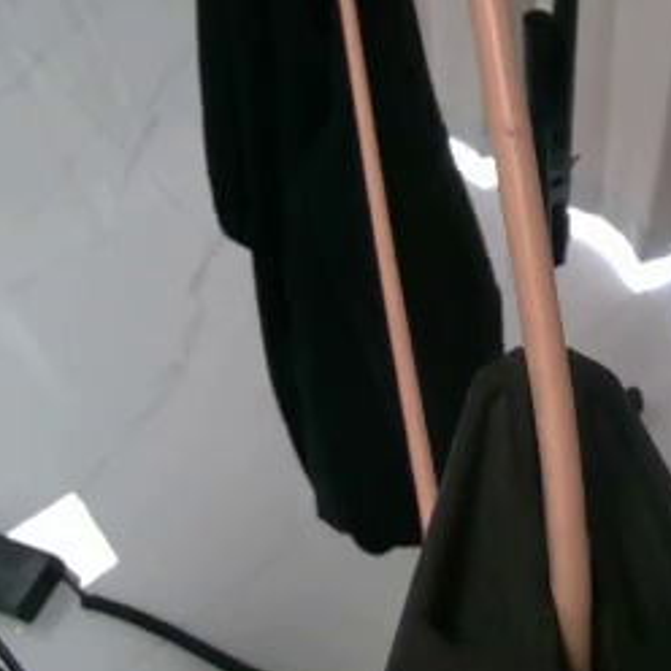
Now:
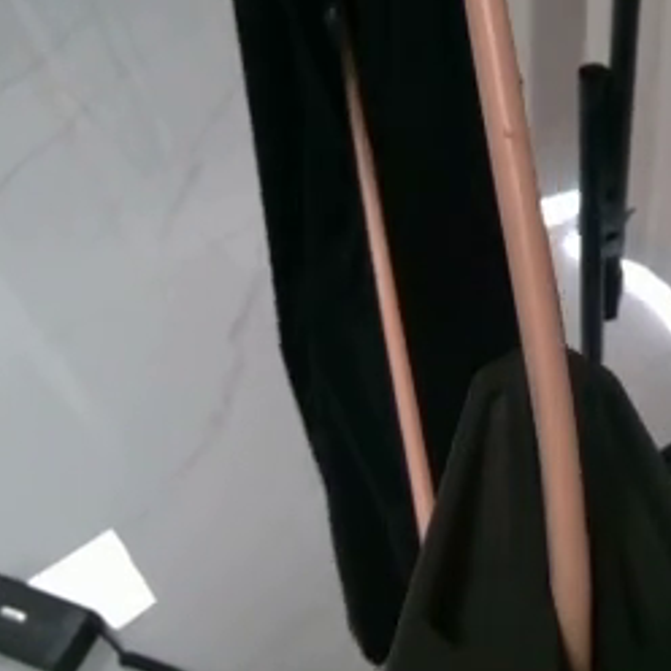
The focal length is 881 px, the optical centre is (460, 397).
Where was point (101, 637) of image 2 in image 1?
[62, 581]
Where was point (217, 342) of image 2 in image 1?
[176, 293]
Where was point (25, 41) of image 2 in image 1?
out of view
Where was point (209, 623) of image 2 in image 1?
[170, 567]
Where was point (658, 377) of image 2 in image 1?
[612, 329]
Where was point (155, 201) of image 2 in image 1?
[112, 153]
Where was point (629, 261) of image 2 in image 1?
[577, 209]
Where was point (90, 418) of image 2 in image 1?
[49, 368]
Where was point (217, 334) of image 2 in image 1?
[176, 285]
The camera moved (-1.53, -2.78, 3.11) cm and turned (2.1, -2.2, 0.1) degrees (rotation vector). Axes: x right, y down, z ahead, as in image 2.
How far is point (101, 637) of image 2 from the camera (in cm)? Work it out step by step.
Match in image 1: (62, 581)
Lens distortion: small
Corrected for the turn = (62, 581) rotated by (-2.1, 2.2, -0.1) degrees = (99, 612)
Parallax in y = 612 - 637 = -25 px
Pixels from centre = 612 - 397 = 215 px
Depth = (focal length · move down - pixels from centre · move ahead) / parallax = (881 · (-2.78) - 215 · 3.11) / (-25) = (-2449.18 - 668.65) / (-25) = -3117.83 / (-25) = 124.7 cm
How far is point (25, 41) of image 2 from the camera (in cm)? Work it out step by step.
Match in image 1: out of view, so can't triangulate
Depth ≈ 214.0 cm
